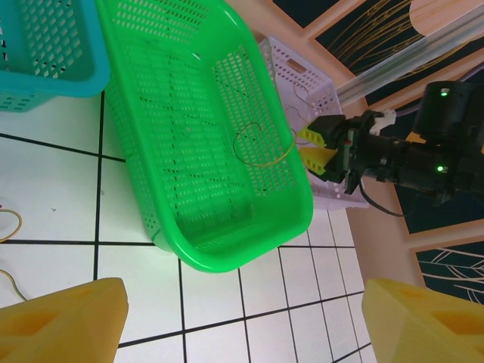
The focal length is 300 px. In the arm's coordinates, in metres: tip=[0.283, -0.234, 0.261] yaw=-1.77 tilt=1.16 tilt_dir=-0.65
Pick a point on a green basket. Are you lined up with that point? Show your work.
Green basket: at (190, 82)
Where the gripper would land if lowered straight down: (29, 326)
Gap right in the picture ≈ 0.114 m
Gap up in the picture ≈ 0.364 m
Picture right, in the arm's axes = (cos(yaw), sin(yaw)) = (cos(-1.77), sin(-1.77)) = (-0.198, -0.980)
Picture up, in the arm's axes = (-sin(yaw), cos(yaw)) = (0.980, -0.198)
Move = gap right * picture right + gap up * picture up = 0.114 * (-0.198, -0.980) + 0.364 * (0.980, -0.198) = (0.334, -0.184) m
New position = tip + move = (0.283, -0.234) + (0.334, -0.184) = (0.617, -0.418) m
Distance to move = sqrt(0.334^2 + (-0.184)^2) = 0.381 m
Lined up (within 0.02 m)? 0.381 >= 0.02, so no
